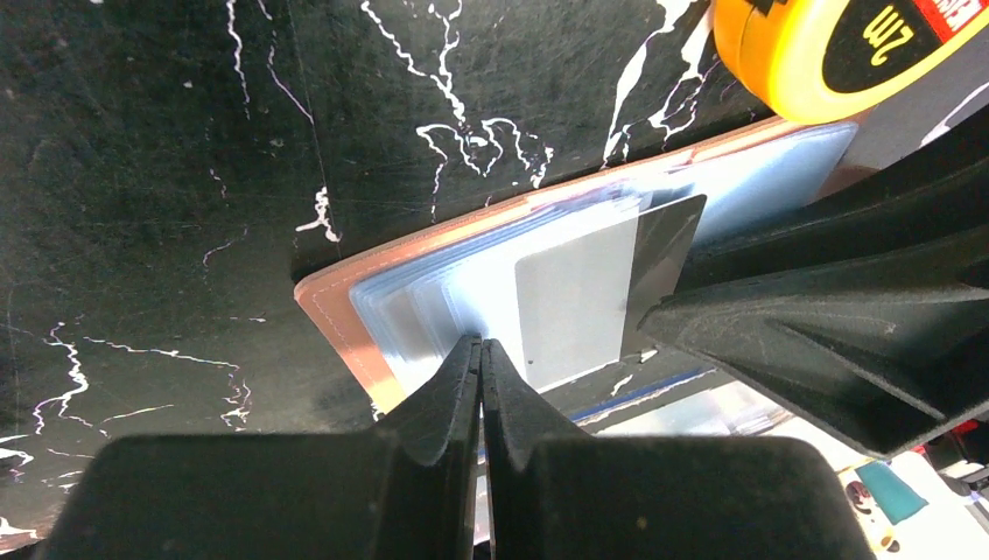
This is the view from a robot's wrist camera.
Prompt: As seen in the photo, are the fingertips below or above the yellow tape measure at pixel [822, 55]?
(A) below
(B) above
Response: (A)

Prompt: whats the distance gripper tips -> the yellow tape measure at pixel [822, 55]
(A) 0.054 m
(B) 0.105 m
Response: (B)

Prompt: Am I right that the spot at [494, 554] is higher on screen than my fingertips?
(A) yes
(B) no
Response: (B)

